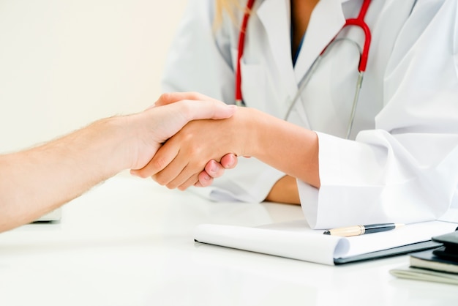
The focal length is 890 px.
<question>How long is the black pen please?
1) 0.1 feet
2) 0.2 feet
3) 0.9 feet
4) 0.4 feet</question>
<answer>4</answer>
